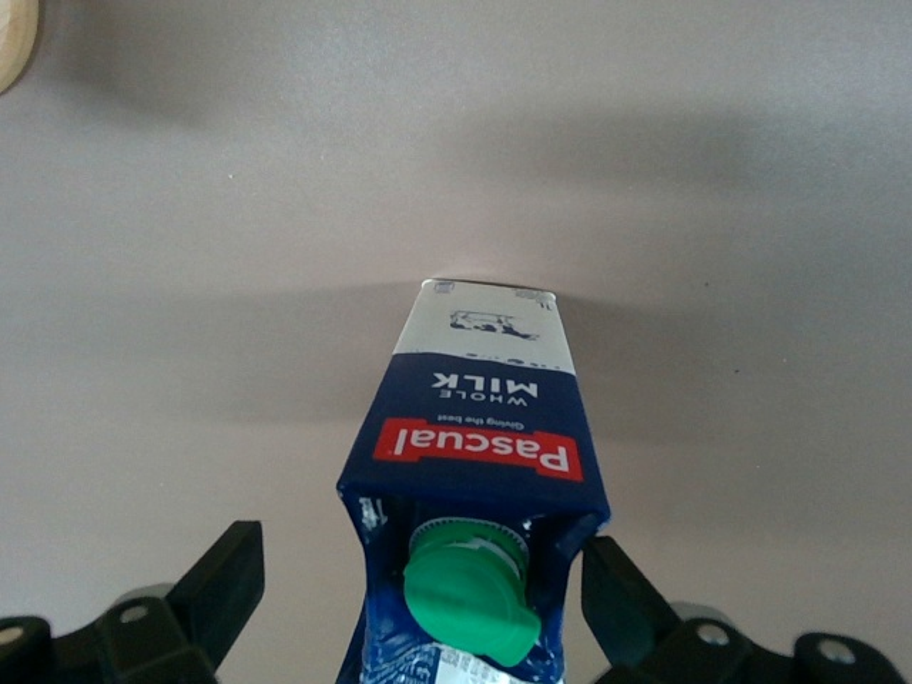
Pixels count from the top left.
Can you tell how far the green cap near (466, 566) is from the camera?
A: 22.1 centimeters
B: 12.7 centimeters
B

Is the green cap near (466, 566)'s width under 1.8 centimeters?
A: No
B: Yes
A

